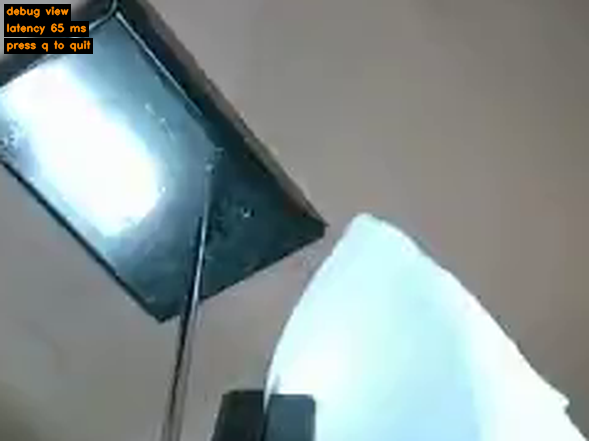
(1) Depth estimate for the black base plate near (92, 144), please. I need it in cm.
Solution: 56.5 cm.
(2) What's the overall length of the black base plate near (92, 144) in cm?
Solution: 20.3 cm.
